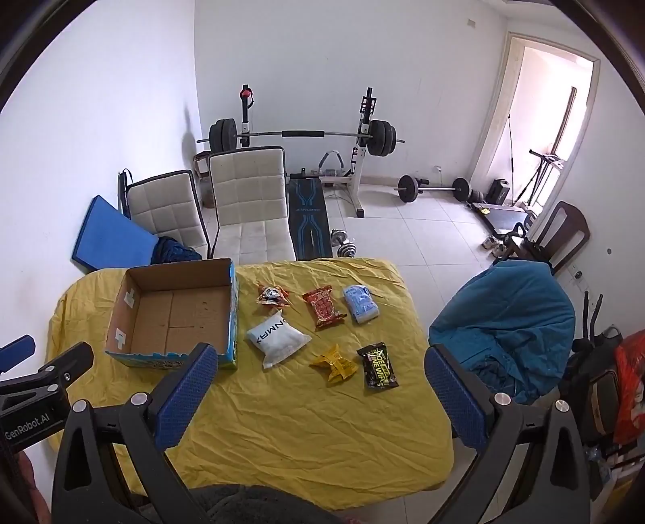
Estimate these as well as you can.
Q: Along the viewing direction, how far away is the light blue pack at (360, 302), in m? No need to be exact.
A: 0.62 m
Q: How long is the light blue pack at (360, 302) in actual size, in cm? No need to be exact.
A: 10 cm
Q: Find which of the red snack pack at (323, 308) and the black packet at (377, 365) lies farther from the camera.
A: The red snack pack
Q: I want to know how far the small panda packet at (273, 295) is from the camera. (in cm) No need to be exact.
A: 61 cm
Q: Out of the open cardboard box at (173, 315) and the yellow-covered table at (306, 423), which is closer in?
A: The yellow-covered table
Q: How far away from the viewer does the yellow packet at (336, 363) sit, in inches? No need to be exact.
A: 20 in
